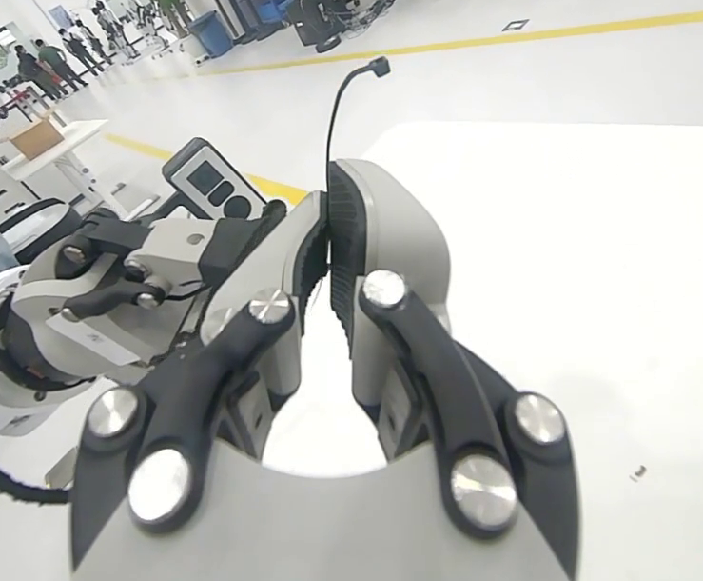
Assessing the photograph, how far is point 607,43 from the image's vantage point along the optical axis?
71.54 inches

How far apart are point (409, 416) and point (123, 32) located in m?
7.533

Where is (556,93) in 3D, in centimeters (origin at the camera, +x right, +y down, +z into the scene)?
(89.0, -85.7, 173.9)

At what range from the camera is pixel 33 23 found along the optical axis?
5.233 m

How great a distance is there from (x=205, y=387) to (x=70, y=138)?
3.001 meters

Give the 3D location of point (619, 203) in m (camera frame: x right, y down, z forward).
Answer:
(0.278, -0.095, 0.448)

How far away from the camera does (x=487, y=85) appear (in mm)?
1987

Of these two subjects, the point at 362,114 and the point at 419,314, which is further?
the point at 362,114

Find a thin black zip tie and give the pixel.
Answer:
(379, 68)

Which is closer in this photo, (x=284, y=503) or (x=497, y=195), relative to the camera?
(x=284, y=503)

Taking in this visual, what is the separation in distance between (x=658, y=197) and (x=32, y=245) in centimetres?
292.0

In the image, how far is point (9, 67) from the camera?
5.138 m

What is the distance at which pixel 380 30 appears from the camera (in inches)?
124.99

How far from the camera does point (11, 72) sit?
5155 millimetres

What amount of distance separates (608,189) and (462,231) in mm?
160

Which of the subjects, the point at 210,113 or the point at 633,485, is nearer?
the point at 633,485

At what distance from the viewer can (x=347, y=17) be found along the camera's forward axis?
347.4 cm

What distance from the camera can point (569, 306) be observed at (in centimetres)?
40.6
